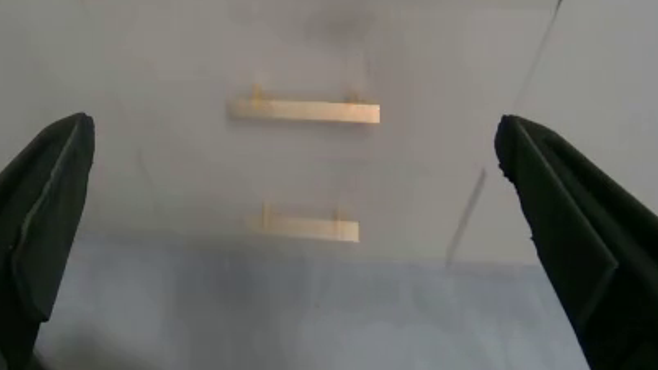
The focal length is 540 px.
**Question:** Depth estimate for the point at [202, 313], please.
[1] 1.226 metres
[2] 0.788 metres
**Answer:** 2

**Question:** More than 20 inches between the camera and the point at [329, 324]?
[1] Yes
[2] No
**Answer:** 1

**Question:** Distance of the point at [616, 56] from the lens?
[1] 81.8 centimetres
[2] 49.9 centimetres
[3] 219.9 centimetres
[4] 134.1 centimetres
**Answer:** 2

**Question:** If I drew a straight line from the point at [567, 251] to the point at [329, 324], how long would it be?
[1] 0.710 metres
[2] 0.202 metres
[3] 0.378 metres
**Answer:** 1

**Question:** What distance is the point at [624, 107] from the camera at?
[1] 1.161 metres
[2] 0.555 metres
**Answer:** 2

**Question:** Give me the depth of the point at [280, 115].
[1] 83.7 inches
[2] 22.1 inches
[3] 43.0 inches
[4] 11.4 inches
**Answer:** 2

